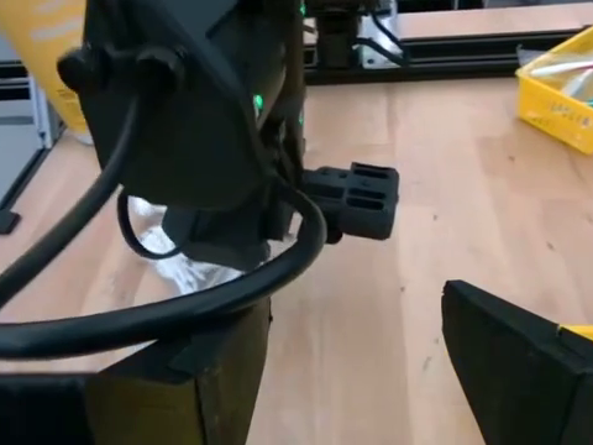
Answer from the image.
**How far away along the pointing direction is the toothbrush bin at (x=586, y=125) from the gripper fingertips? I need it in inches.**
11.9in

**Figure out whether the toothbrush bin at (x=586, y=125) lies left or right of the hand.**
Right

